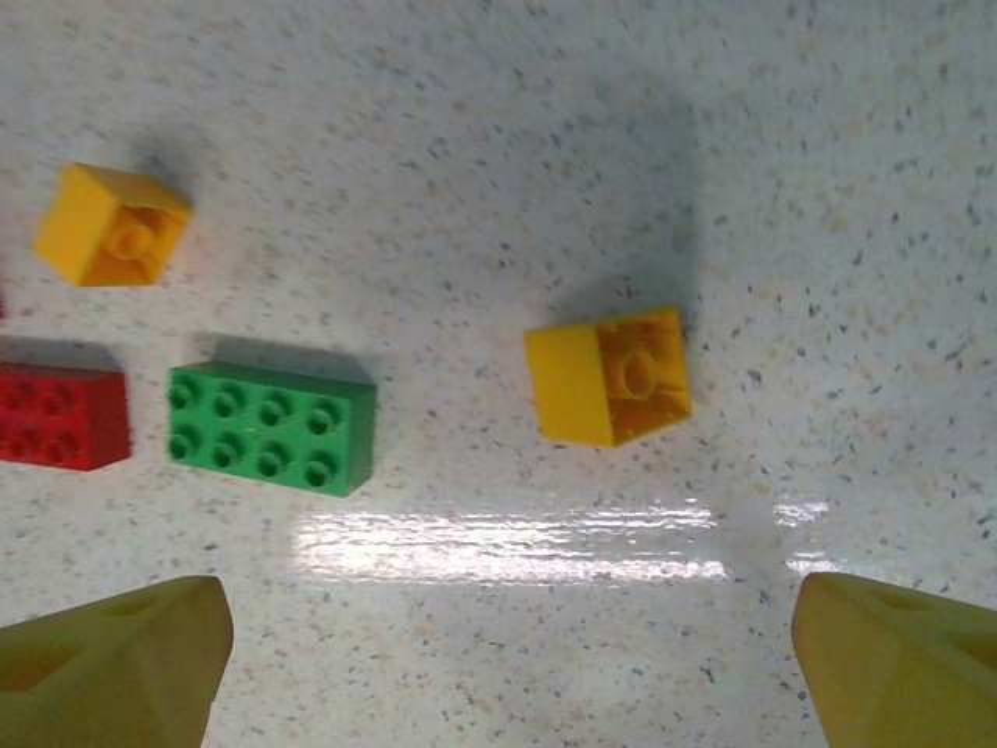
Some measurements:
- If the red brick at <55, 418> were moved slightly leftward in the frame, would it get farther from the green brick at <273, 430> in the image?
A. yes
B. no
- A
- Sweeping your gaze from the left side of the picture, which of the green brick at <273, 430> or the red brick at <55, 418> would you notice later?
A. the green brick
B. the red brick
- A
